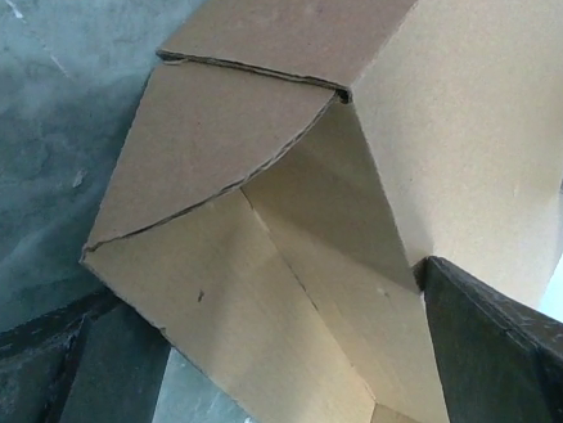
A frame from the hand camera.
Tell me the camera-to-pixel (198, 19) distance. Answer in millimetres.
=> 129 mm.
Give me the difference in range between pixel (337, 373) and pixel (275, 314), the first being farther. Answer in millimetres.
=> 50 mm.
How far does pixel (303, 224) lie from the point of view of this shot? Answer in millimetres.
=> 150 mm.
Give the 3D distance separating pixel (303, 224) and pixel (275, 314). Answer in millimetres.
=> 47 mm.
